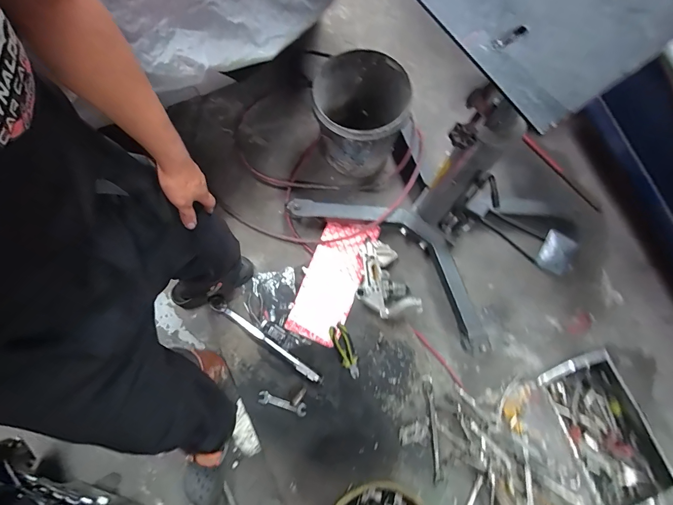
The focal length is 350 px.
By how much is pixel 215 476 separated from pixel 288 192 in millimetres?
940

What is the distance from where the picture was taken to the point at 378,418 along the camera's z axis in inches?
42.85

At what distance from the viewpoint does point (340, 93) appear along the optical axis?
1.242m

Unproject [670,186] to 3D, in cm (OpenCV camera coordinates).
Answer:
(98.0, -19.4, 103.4)

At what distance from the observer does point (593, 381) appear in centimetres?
112.9

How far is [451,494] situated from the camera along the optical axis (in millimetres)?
1072

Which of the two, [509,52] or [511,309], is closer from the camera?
[509,52]

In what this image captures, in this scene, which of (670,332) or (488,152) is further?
(670,332)

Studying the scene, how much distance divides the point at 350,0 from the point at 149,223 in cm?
160.2

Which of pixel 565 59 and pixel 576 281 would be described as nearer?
pixel 565 59

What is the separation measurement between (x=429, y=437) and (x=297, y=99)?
1377 mm

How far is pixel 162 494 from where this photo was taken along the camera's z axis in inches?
41.49

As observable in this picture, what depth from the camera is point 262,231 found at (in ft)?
4.226

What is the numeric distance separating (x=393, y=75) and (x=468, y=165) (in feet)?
1.529

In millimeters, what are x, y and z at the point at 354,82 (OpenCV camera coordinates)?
(62, -583, 1207)

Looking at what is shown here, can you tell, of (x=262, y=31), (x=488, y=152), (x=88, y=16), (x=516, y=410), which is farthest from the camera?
(x=516, y=410)

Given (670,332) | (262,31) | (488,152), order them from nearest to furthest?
(488,152)
(262,31)
(670,332)

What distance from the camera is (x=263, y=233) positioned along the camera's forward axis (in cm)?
128.7

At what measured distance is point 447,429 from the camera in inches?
43.17

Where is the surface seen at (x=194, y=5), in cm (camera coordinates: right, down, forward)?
(-27.7, -48.2, 68.7)

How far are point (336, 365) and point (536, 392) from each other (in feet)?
1.961

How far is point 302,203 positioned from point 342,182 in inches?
8.66

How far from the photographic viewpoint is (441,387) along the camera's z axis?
1.137 m
